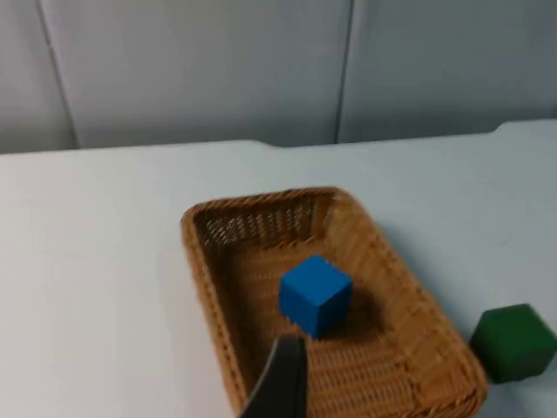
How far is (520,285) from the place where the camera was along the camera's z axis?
59.8 centimetres

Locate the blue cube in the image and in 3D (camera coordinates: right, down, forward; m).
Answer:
(315, 293), at (0.031, 0.068, 0.485)

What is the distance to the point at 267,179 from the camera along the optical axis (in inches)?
28.93

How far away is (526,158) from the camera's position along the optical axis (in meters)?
0.81

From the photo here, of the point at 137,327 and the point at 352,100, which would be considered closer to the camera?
the point at 137,327

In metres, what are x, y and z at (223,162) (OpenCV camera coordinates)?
(-0.084, -0.080, 0.762)

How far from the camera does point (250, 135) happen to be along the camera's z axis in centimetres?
85.5

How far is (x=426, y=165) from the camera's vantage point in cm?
78.2

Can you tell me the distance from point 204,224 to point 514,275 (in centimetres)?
35.5

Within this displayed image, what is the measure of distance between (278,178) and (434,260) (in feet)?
0.79

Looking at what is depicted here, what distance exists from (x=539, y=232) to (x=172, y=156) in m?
0.50

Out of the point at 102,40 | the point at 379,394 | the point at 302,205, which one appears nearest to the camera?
the point at 379,394

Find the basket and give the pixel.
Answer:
[262,198]

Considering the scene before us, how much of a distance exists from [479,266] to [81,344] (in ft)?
1.43

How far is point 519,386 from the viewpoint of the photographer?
1.625ft

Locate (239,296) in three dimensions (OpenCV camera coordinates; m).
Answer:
(-0.043, 0.080, 0.551)

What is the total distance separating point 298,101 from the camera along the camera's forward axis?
2.725 feet

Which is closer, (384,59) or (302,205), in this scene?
(302,205)

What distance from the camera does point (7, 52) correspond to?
708mm
